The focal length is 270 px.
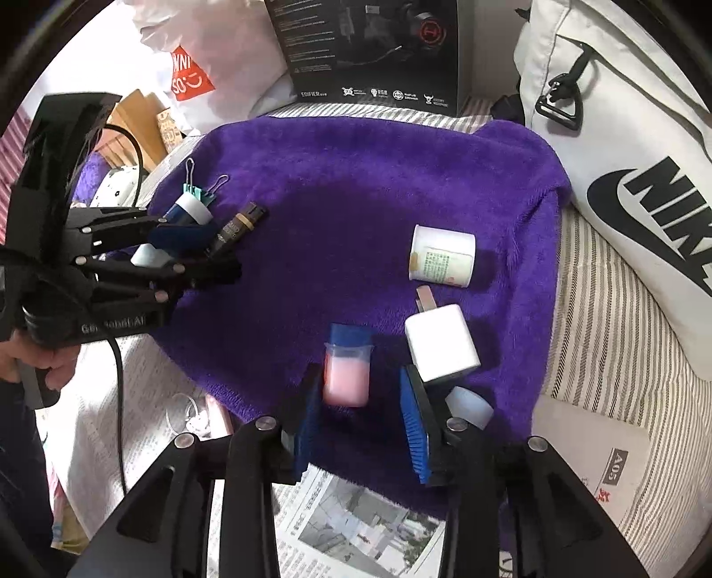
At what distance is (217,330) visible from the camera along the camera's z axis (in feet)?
0.520

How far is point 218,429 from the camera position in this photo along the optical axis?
0.443 ft

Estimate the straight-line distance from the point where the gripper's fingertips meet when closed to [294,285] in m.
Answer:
0.071

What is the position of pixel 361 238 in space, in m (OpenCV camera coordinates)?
(0.000, -0.040, 0.168)

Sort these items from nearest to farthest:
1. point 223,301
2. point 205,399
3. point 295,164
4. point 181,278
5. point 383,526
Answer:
1. point 383,526
2. point 181,278
3. point 205,399
4. point 223,301
5. point 295,164

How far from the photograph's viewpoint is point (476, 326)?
13.2 centimetres

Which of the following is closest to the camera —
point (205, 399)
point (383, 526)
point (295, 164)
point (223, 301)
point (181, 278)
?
point (383, 526)

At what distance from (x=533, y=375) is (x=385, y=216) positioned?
13.0 centimetres

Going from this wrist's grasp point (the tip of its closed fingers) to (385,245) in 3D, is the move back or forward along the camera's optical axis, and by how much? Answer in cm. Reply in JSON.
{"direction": "forward", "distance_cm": 3.4}

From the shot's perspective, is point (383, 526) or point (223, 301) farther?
point (223, 301)

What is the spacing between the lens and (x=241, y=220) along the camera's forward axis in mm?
182

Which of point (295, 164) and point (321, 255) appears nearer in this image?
point (321, 255)

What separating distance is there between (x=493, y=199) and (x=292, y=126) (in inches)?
7.08

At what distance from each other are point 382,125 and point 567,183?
13.7 centimetres

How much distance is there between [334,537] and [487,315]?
0.143 m

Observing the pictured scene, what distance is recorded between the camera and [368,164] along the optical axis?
19.5cm

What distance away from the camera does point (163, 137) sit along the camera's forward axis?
1.832 ft

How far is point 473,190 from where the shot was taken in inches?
6.51

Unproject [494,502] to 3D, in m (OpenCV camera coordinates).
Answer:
(0.031, 0.046, 0.045)

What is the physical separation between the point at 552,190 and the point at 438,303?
9.9 centimetres

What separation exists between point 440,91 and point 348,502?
1.113ft

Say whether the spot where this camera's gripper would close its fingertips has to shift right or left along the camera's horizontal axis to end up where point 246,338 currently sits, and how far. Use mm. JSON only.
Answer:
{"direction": "left", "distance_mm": 70}

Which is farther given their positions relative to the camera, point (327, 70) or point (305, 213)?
point (327, 70)

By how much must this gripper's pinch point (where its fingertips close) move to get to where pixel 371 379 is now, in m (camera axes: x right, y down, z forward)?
(0.004, 0.001, 0.002)

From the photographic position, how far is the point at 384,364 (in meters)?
0.133

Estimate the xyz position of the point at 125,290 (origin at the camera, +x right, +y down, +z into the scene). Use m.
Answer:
(-0.110, -0.006, 0.092)

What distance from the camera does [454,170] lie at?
169mm
